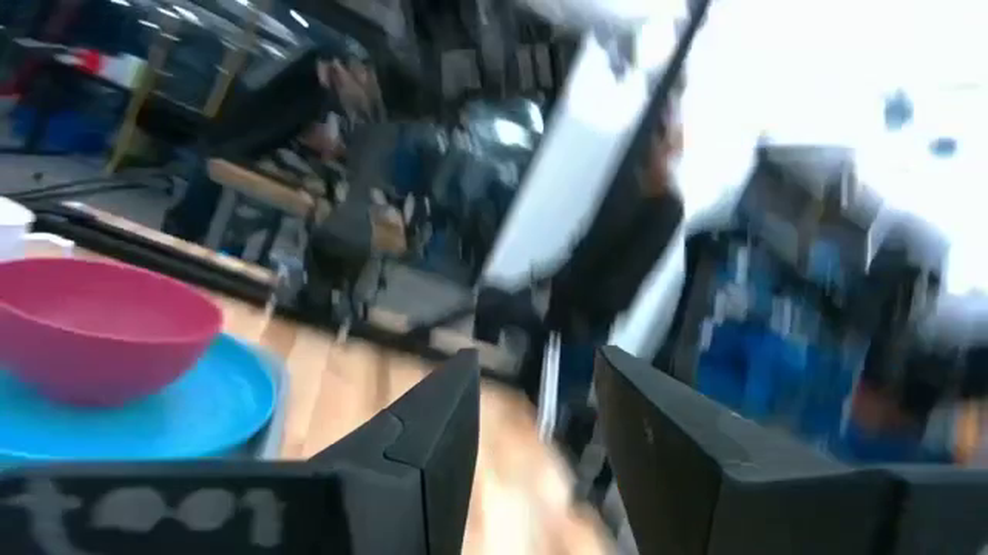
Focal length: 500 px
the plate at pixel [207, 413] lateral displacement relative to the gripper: Left: 25.8cm
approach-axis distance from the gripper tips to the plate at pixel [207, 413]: 26.1cm
